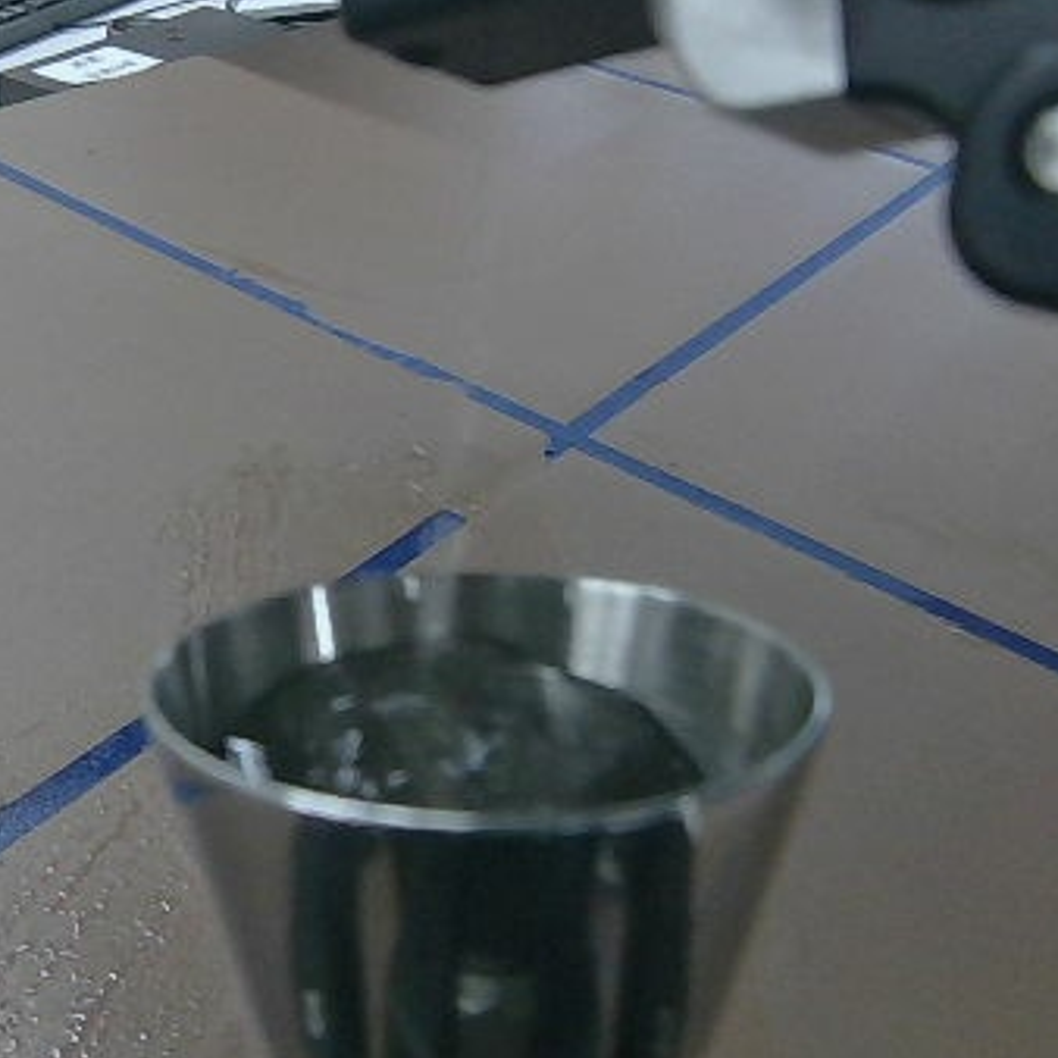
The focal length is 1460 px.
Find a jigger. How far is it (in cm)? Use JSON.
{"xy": [480, 837], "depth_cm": 8.8}
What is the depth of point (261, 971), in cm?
10.1
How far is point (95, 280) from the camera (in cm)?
62.3
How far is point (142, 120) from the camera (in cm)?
79.1
